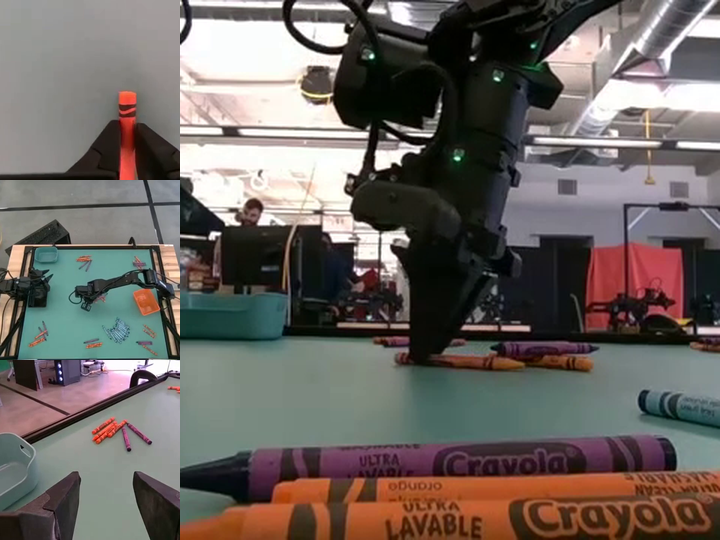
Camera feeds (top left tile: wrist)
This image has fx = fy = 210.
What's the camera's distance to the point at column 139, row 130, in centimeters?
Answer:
9.2
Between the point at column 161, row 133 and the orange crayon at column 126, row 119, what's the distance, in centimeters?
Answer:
2.1
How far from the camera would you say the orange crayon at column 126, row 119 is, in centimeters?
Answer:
10.0
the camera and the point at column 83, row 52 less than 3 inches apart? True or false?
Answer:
False
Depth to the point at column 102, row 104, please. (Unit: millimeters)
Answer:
110
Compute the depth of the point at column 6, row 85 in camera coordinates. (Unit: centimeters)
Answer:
11.9
